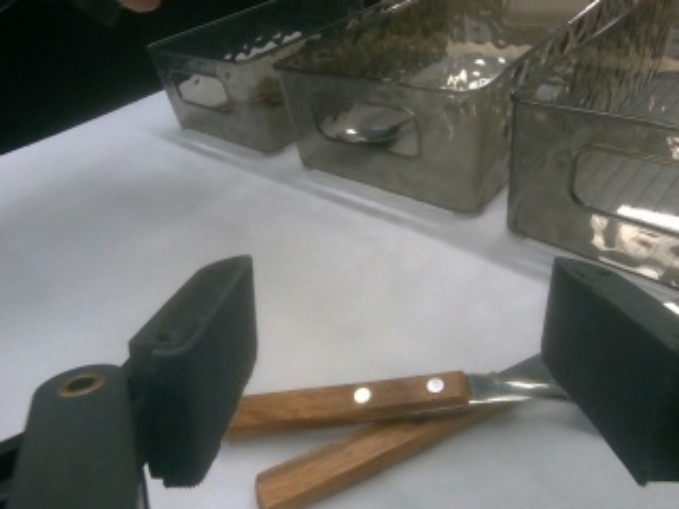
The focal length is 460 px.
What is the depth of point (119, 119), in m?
0.49
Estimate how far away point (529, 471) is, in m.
0.16
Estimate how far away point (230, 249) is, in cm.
28.6
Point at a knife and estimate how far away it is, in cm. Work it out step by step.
Location: (397, 397)
Edges: (391, 380), (396, 418)
Span in pixels = √((396 − 391)² + (418 − 380)²) = 38 px
Real span ≈ 1.3 cm
Depth = focal length × real span / span in pixels = 460 × 1.3 / 38 = 15.7 cm
